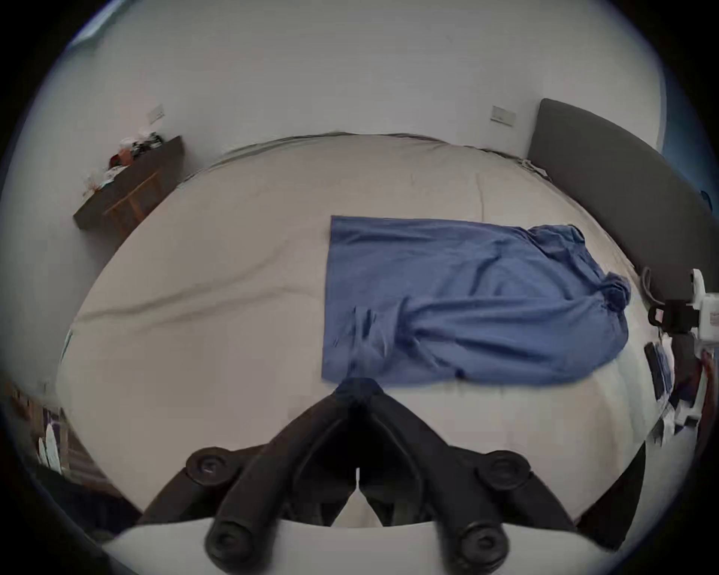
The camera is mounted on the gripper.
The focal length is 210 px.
What depth would a depth sensor at the camera report for the point at (299, 366)?
Answer:
approximately 22.4 cm
Is the point at (501, 325) farther from the camera than the point at (490, 387), or is it the other way around?
Answer:
the point at (501, 325)
For this image, determine the depth of the point at (208, 224).
Answer:
approximately 42.7 cm
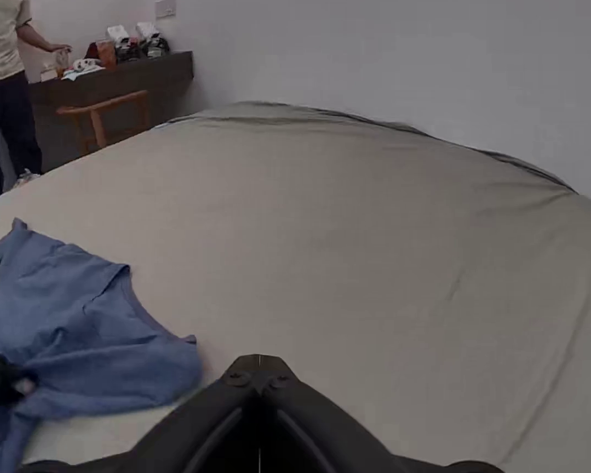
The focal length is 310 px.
What depth would a depth sensor at the camera report for the point at (52, 137)?
Answer:
approximately 149.5 cm
Is the point at (308, 41) farther from the camera than the point at (334, 321), or is it the other way around?
Answer:
the point at (308, 41)
For this image, determine the depth of the point at (110, 30).
Answer:
approximately 107.3 cm
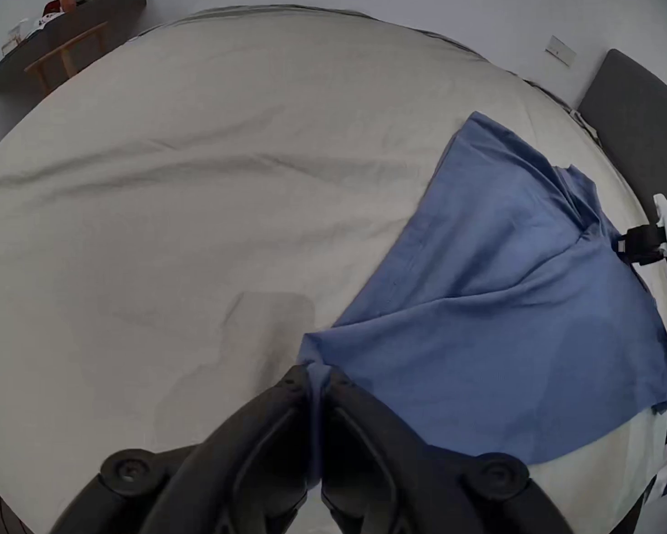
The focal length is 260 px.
What depth would a depth sensor at the camera report for the point at (195, 77)?
Answer:
approximately 28.2 cm
Is the point at (255, 394) farther from the camera than the point at (169, 185), or is it the other way around?
Answer:
the point at (169, 185)
For this image, determine the depth of the point at (336, 124).
Answer:
approximately 24.8 cm
